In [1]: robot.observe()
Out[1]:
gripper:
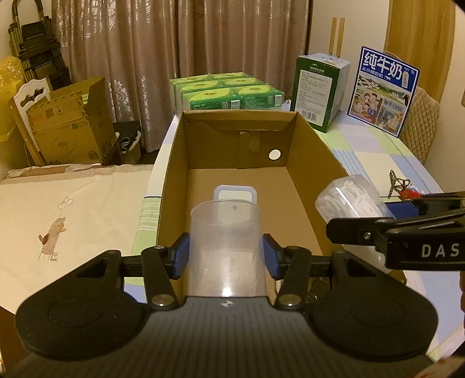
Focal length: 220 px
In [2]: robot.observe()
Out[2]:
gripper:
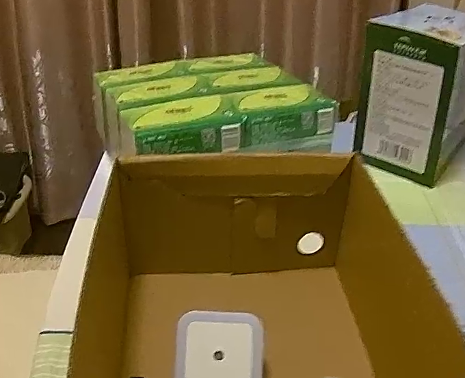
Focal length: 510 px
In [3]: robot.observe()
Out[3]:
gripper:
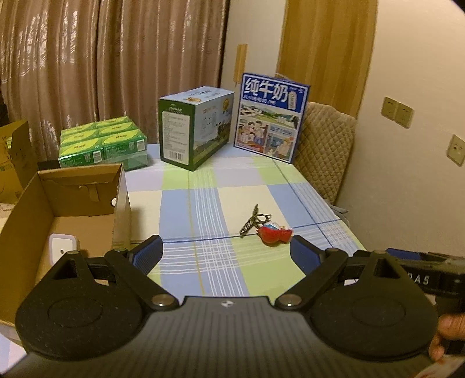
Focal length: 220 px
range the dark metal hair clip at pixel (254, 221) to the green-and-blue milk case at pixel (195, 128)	29 cm
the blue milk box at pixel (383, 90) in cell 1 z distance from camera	56 cm
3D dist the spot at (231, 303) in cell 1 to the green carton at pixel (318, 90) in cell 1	60 cm
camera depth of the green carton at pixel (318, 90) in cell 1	52 cm
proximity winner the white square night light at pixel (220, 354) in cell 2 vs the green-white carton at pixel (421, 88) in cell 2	The white square night light
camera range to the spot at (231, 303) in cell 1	6 cm
